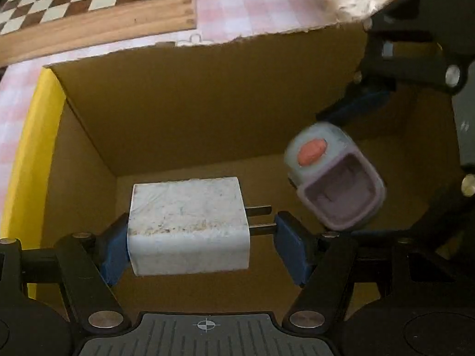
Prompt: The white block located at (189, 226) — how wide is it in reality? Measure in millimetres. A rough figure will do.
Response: 46

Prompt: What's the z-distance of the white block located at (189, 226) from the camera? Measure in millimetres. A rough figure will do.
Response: 127

